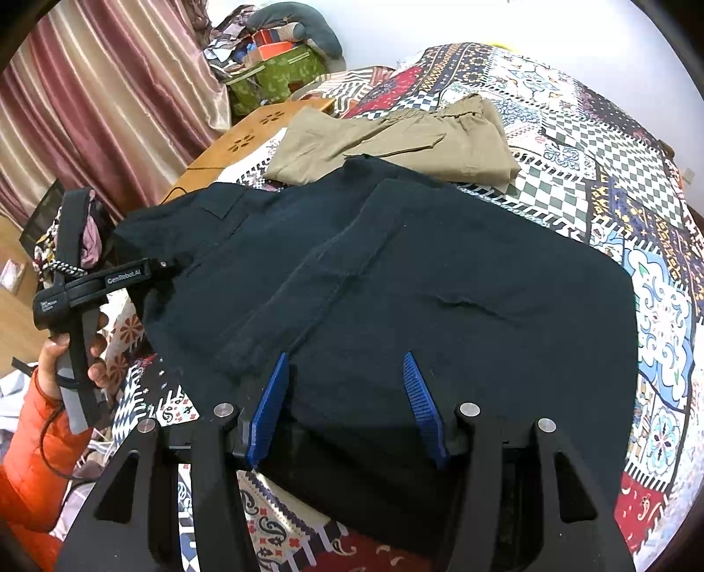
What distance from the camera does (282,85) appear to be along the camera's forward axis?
3.633ft

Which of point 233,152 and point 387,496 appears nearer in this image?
point 387,496

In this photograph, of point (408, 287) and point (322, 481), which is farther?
point (408, 287)

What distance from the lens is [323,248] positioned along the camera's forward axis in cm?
17.4

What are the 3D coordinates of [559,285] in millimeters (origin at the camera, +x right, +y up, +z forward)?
(124, 4, 120)

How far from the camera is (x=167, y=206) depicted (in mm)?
282

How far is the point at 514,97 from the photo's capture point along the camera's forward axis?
0.324 m

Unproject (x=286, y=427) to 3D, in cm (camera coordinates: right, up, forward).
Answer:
(-2.5, -6.1, 11.1)

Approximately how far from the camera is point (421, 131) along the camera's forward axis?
25.7cm

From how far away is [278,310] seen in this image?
0.499 feet

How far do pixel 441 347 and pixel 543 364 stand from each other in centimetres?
5.4

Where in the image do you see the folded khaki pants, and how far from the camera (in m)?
(396,141), 0.261 m

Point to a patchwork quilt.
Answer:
(616, 185)

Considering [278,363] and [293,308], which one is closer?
[278,363]

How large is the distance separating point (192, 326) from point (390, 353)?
13.3 cm

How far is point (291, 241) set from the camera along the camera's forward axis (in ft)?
0.653

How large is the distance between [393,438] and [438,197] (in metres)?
0.153

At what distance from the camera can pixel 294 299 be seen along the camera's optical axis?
154 millimetres

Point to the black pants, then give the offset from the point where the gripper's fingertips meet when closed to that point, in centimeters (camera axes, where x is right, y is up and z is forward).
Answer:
(396, 282), offset (2.9, 4.2, 1.9)

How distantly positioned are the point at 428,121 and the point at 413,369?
0.994 feet
